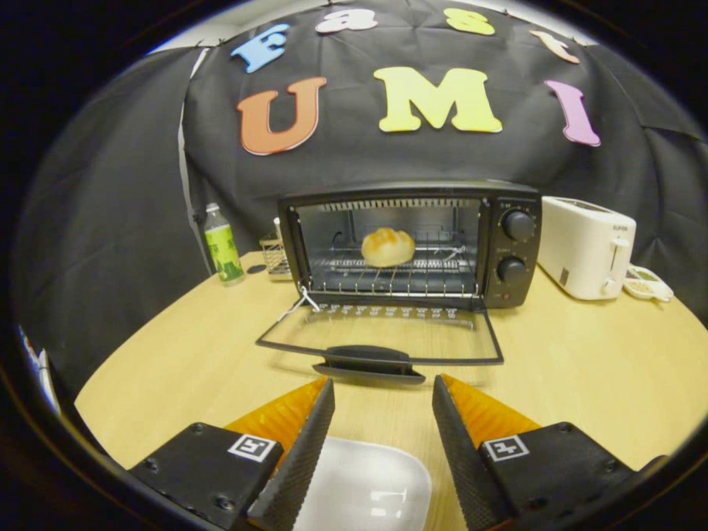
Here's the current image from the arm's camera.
- Can you tell me if the black handle is right or left of the white pop-up toaster in this shot?
(a) left
(b) right
- a
- The white pop-up toaster is the destination. Which way should the golden bread roll be pushed: left or right?
(a) left
(b) right
- b
- When the green-labelled bottle is moved to the white pop-up toaster, does it go right or left in the photo?
(a) right
(b) left
- a
